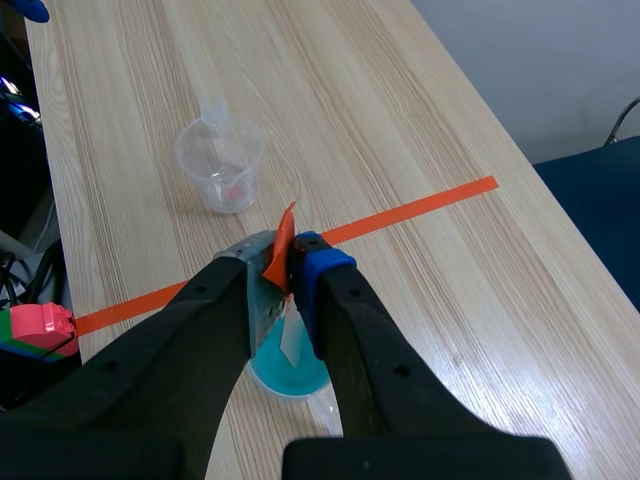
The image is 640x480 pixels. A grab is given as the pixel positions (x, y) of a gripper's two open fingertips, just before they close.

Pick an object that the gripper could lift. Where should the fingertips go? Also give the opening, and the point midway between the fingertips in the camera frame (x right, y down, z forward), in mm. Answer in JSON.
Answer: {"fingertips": [[243, 160], [274, 153]], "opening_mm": 36, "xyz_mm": [-77, -92, 446]}

